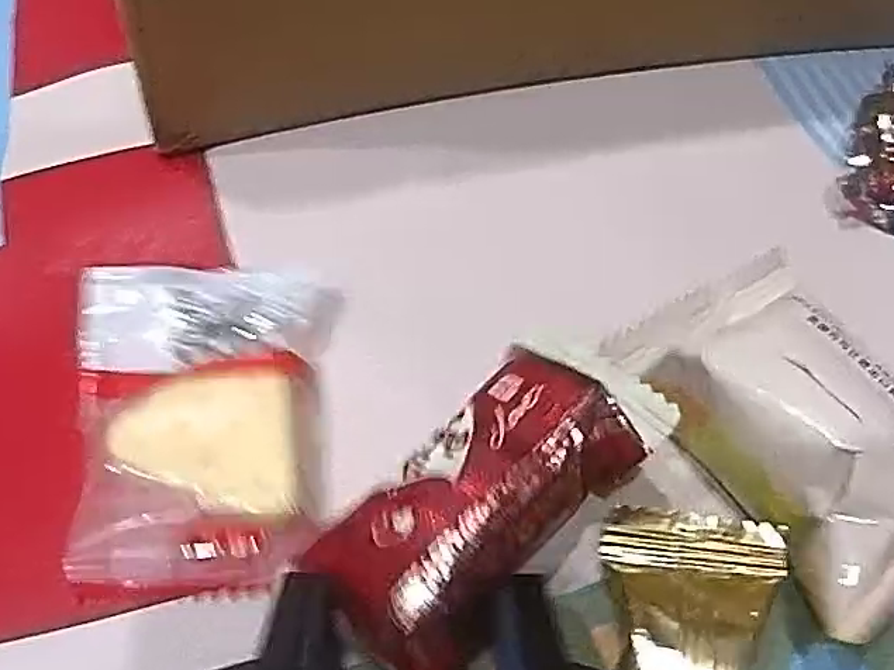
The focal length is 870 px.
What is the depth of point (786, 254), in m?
0.173
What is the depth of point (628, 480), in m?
0.126
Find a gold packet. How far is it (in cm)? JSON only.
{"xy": [689, 583], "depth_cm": 12.0}
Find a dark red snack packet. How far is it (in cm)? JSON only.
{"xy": [541, 437], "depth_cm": 11.8}
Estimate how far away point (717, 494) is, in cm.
13.8
